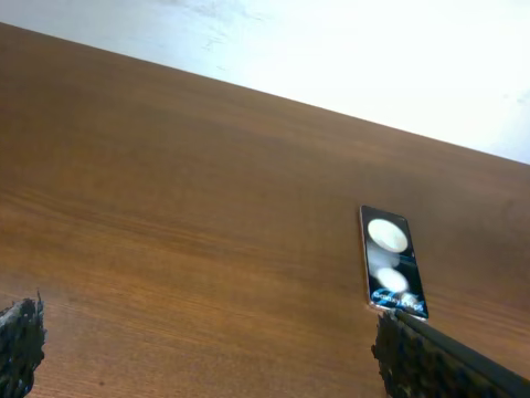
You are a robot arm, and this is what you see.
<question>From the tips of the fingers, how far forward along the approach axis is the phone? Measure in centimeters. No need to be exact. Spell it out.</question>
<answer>twenty-seven centimetres</answer>
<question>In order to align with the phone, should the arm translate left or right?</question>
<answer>right</answer>
